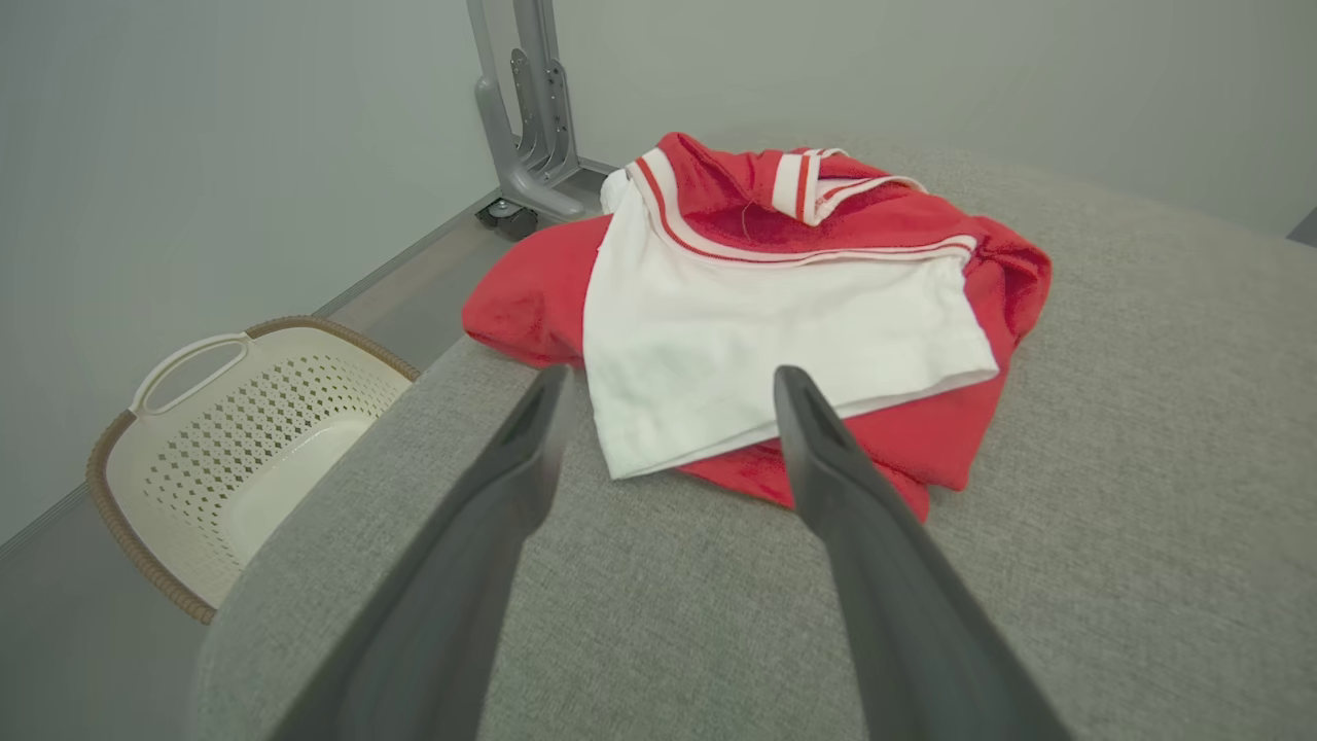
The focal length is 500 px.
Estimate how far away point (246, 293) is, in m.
0.550
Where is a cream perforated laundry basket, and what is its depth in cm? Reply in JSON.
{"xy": [236, 444], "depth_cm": 51.9}
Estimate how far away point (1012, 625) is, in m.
0.141
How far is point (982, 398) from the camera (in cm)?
16.9
